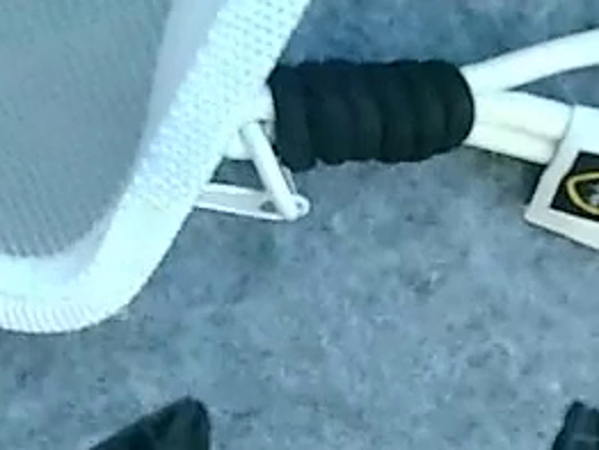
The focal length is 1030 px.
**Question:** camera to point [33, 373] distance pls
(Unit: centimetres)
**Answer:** about 19 cm

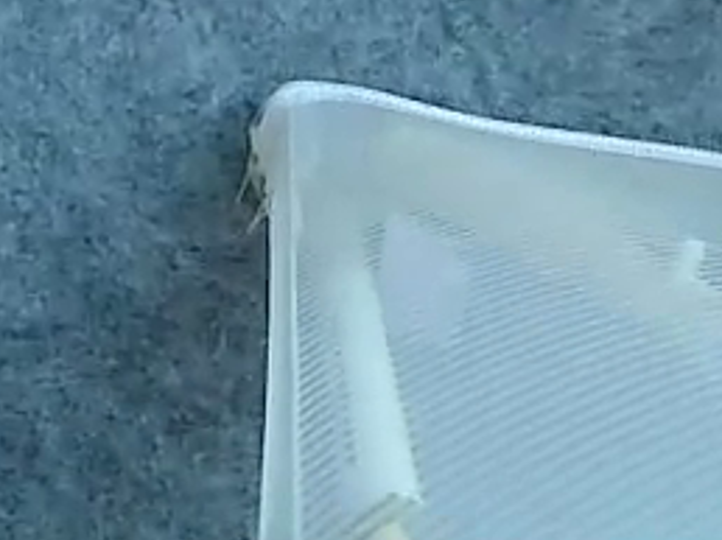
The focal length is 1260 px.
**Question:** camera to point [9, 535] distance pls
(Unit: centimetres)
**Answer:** about 25 cm

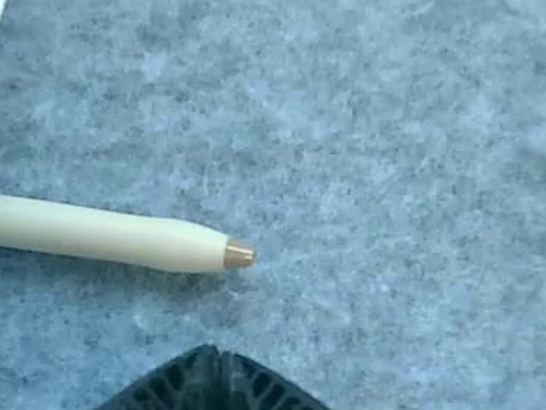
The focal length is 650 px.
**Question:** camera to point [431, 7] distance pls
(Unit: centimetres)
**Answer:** about 16 cm

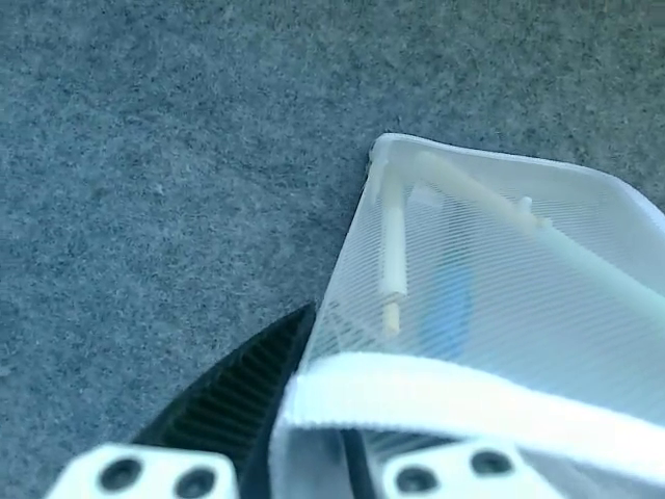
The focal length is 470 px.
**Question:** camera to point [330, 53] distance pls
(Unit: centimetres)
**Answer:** about 27 cm

